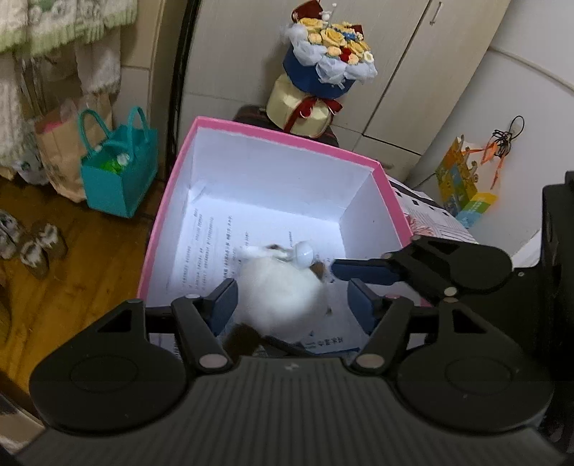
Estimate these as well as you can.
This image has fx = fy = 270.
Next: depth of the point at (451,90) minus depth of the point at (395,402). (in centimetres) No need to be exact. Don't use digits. Eighty-three centimetres.
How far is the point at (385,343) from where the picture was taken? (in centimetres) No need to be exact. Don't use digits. Seven centimetres.
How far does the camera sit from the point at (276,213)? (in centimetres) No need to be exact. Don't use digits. Thirty-four centimetres.
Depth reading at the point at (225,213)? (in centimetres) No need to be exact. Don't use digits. Thirty-one centimetres.
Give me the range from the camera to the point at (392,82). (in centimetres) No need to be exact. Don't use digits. Eighty-six centimetres.
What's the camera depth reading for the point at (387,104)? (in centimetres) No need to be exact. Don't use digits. Ninety-three centimetres.
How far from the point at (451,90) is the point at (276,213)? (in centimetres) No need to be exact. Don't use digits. One hundred three centimetres.
